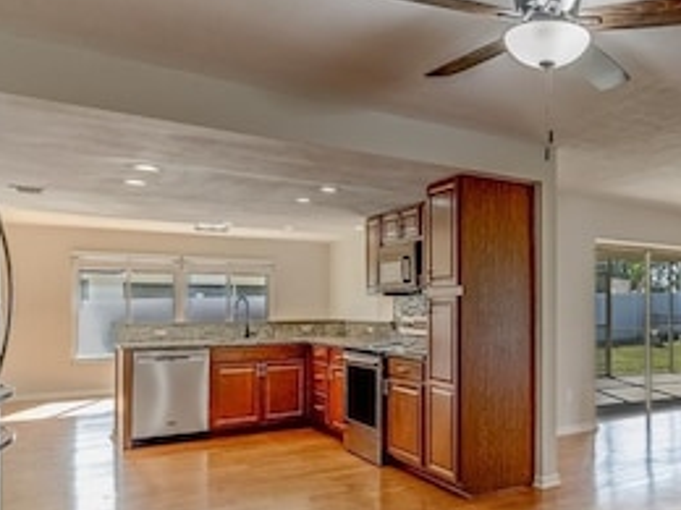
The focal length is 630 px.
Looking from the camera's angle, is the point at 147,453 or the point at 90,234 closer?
the point at 147,453

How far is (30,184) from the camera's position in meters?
5.60

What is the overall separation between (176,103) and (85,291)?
21.2ft

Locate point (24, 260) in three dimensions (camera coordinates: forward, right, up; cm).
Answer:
(912, -358, -9)

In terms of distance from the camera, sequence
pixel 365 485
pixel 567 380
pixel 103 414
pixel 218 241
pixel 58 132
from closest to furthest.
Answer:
pixel 58 132 → pixel 365 485 → pixel 567 380 → pixel 103 414 → pixel 218 241

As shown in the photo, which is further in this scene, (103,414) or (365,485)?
(103,414)

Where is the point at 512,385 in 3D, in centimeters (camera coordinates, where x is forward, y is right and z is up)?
(425, 122, -92)

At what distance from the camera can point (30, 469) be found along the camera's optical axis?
18.4 feet

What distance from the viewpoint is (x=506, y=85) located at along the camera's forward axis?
10.4 ft

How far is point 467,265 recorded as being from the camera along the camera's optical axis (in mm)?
4194

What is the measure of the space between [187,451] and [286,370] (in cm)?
123

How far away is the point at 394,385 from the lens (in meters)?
5.02

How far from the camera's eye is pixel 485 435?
4138 millimetres

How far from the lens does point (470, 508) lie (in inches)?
152

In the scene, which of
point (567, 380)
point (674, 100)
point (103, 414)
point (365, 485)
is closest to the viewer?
point (674, 100)

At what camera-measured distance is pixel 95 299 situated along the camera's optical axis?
9.39 metres

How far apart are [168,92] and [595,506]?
3349mm

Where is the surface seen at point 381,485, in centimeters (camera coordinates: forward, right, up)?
(454, 34, -165)

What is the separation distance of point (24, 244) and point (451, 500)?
6.91 m

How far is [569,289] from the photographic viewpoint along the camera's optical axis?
608 cm

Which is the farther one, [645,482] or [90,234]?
[90,234]

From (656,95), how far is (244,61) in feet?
6.79

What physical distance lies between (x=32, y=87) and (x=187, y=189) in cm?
227
